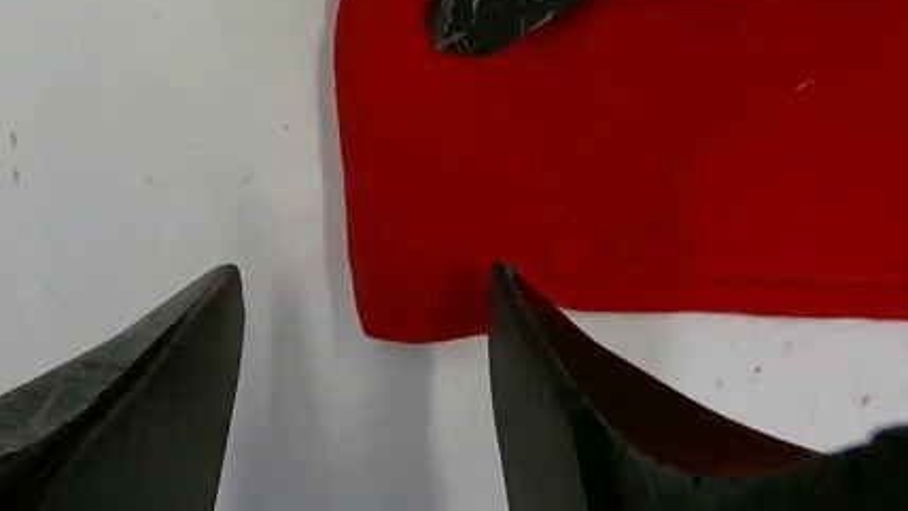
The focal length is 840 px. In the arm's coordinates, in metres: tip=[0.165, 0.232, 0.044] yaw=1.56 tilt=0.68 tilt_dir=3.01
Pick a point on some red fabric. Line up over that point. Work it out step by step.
Red fabric: at (794, 119)
Where the gripper would land: (354, 246)
Error right in the image ≈ 0.096 m
Error up in the image ≈ 0.025 m
Image right, in the arm's axes = (cos(yaw), sin(yaw)) = (cos(1.56), sin(1.56)) = (0.011, 1.000)
Image up, in the arm's axes = (-sin(yaw), cos(yaw)) = (-1.000, 0.011)
Move = error right × image right + error up × image up = 0.096 × (0.011, 1.000) + 0.025 × (-1.000, 0.011) = (-0.024, 0.096) m
Target = tip + move = (0.165, 0.232) + (-0.024, 0.096) = (0.141, 0.328) m
Distance to move = √((-0.024)² + 0.096²) = 0.099 m
Lined up to begin with (within 0.02 m)? 0.099 ≥ 0.02, so no
